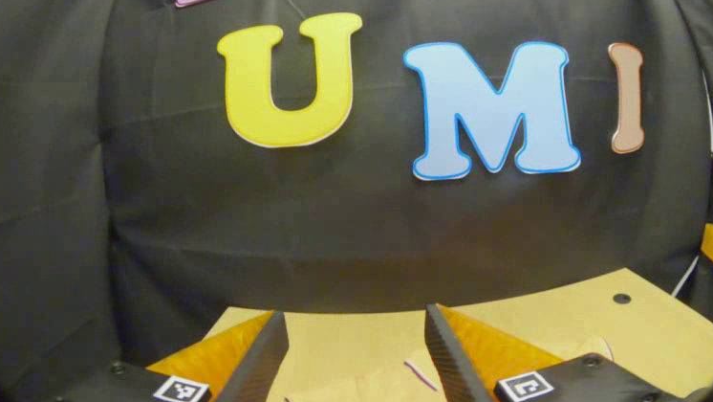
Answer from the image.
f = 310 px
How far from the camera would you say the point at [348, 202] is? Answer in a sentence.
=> The z-distance from the camera to the point at [348, 202] is 685 mm.
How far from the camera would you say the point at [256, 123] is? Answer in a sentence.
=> The z-distance from the camera to the point at [256, 123] is 670 mm.
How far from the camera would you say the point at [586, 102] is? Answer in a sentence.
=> The z-distance from the camera to the point at [586, 102] is 577 mm.
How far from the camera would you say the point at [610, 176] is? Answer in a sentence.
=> The z-distance from the camera to the point at [610, 176] is 618 mm.
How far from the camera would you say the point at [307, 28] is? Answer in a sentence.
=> The z-distance from the camera to the point at [307, 28] is 624 mm.
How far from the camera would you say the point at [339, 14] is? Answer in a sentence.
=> The z-distance from the camera to the point at [339, 14] is 611 mm.
